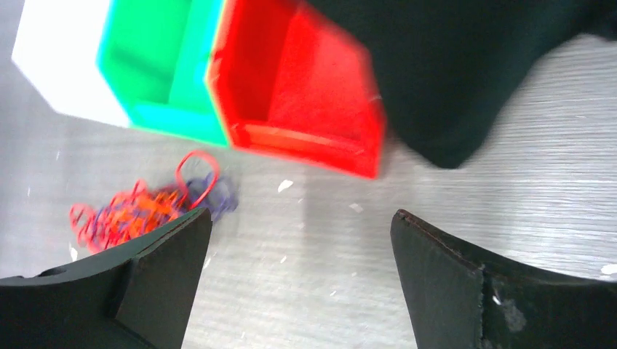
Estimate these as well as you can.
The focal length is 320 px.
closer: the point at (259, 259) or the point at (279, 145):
The point at (279, 145).
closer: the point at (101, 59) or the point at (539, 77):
The point at (539, 77).
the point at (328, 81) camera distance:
263mm.
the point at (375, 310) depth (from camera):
237mm.
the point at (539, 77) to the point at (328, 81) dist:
149mm.
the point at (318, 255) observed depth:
256mm.
